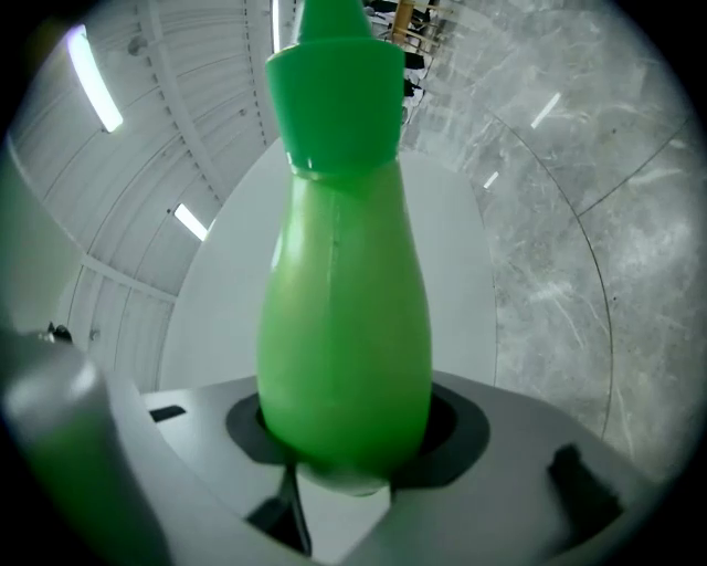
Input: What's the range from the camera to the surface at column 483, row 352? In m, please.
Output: 0.255 m
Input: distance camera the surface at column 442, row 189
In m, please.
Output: 0.376 m
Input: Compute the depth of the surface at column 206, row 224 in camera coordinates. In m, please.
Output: 2.310 m
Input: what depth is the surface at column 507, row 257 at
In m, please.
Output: 0.270 m
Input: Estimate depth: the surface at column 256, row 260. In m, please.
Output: 0.240 m
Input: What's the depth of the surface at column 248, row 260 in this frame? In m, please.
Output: 0.238 m
